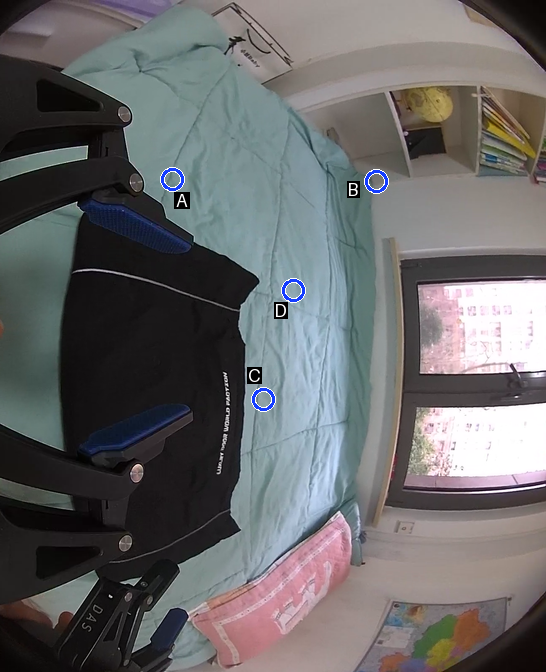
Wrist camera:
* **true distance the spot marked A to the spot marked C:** 0.50 metres.
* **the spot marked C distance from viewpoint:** 0.60 metres.
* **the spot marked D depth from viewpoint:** 0.69 metres.
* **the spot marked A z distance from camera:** 0.38 metres.
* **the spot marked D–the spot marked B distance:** 0.91 metres.
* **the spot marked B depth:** 1.07 metres.
